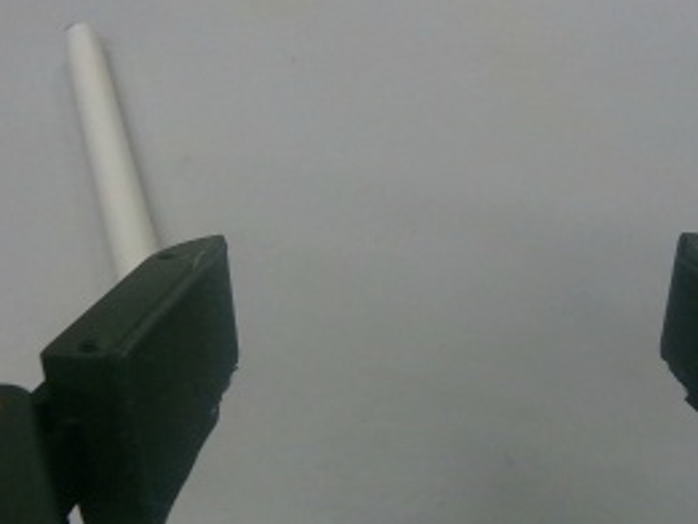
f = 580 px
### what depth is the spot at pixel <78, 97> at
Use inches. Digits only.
8.7

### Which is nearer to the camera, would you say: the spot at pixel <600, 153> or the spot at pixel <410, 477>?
spot at pixel <410, 477>

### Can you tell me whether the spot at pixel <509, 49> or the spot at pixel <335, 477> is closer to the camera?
spot at pixel <335, 477>

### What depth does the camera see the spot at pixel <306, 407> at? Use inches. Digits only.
5.9

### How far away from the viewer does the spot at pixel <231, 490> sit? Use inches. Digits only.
5.5

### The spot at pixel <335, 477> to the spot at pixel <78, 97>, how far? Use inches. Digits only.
6.6

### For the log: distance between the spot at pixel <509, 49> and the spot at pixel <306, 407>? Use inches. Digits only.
6.2

